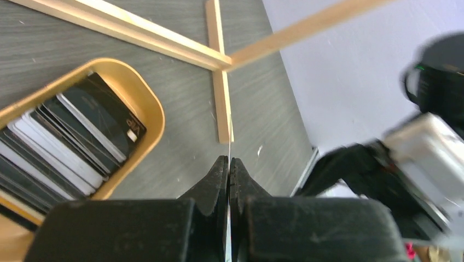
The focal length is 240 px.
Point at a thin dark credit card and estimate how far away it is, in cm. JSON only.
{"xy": [91, 95], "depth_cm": 23.3}
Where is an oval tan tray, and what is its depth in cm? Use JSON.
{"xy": [123, 78], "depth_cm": 26.2}
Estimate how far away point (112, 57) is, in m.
0.282
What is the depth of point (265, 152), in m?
0.520
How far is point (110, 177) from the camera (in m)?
0.236
